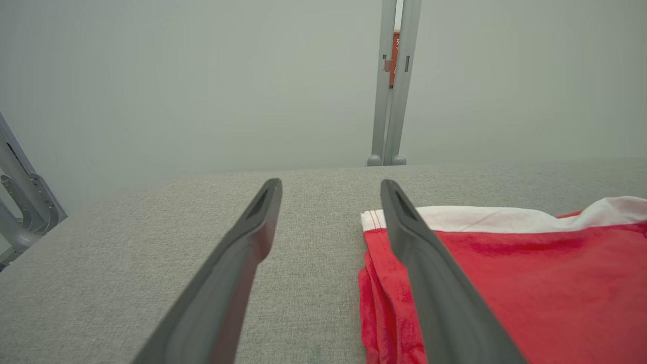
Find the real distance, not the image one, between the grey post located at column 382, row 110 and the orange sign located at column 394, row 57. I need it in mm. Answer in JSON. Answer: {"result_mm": 128}
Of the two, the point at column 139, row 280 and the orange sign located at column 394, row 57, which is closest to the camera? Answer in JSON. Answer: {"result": "point at column 139, row 280"}
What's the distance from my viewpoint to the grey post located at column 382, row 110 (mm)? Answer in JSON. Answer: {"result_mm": 639}
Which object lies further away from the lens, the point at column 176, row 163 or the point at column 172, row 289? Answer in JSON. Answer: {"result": "point at column 176, row 163"}
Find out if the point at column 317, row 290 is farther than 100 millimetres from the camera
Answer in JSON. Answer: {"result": true}
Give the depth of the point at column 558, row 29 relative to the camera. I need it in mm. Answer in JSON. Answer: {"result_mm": 544}
